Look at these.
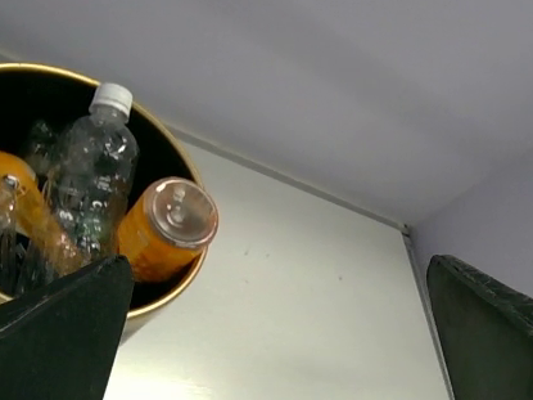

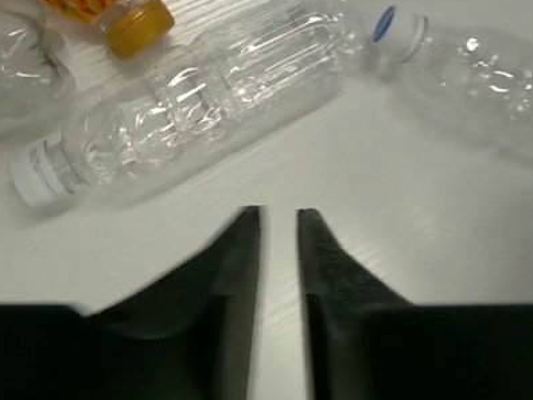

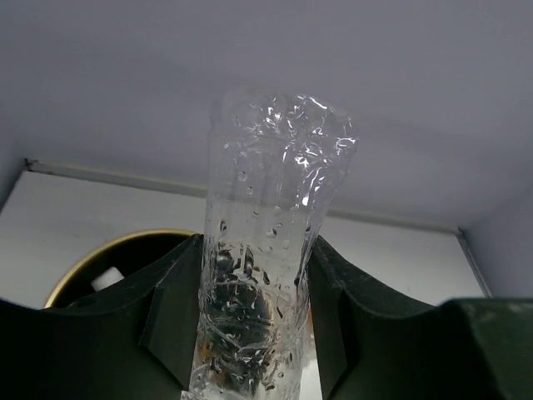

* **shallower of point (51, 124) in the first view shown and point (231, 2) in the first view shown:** point (51, 124) in the first view shown
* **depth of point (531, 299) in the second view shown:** 0.41 m
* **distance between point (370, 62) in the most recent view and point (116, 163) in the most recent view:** 0.53 m
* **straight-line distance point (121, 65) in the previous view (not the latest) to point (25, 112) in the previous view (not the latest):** 0.07 m
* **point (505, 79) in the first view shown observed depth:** 0.86 m
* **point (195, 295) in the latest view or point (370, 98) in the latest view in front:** point (195, 295) in the latest view
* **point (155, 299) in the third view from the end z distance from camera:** 0.36 m
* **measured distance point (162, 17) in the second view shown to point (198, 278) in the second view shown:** 0.23 m
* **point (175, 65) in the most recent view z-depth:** 0.52 m
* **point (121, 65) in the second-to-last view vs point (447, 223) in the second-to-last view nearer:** point (121, 65) in the second-to-last view
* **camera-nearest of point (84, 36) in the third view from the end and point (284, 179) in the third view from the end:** point (84, 36) in the third view from the end
